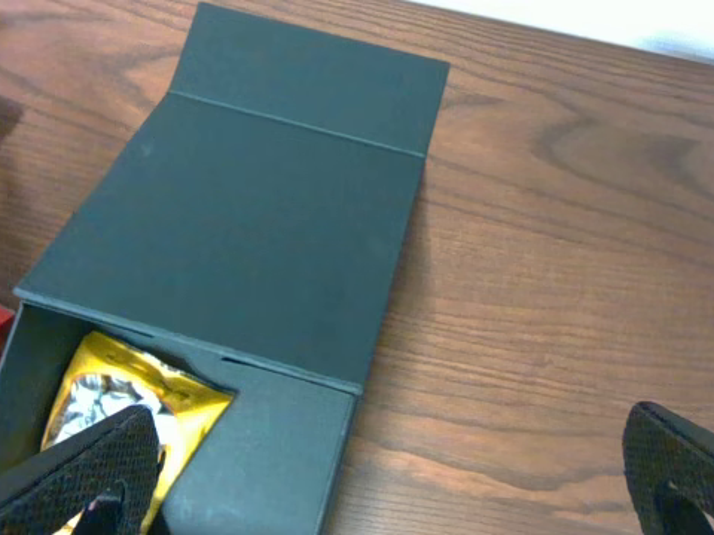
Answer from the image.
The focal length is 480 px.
Please report the left/right offset of the yellow packet @ (115,379) from the gripper. Use millimeters.
left 177
Give the along-axis distance from the fingertip plane to the yellow packet @ (115,379). Use millimeters. Digits only.
182
